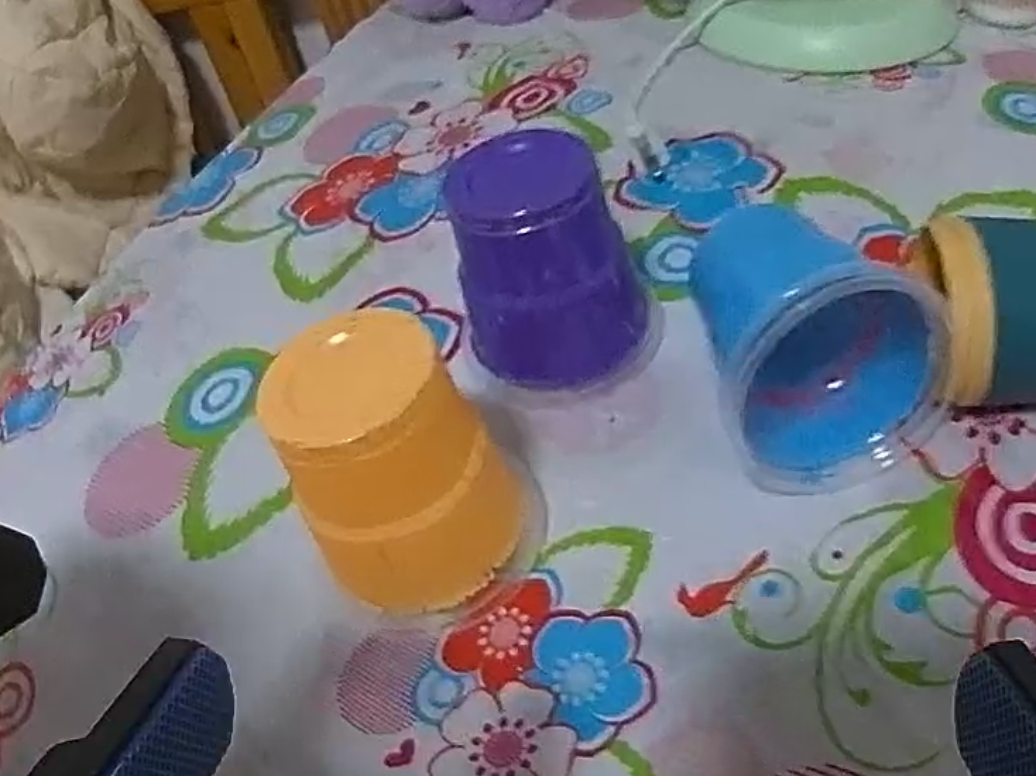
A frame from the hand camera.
Would sliding the orange cup at (407, 494) rightward in the image start closing the horizontal gap to the blue cup at (808, 418)?
(A) no (B) yes
-> (B) yes
Numbering them 1 and 2 from the right in this photo, which gets number 1, the orange cup at (407, 494) or the blue cup at (808, 418)?
(A) the blue cup (B) the orange cup
-> (A) the blue cup
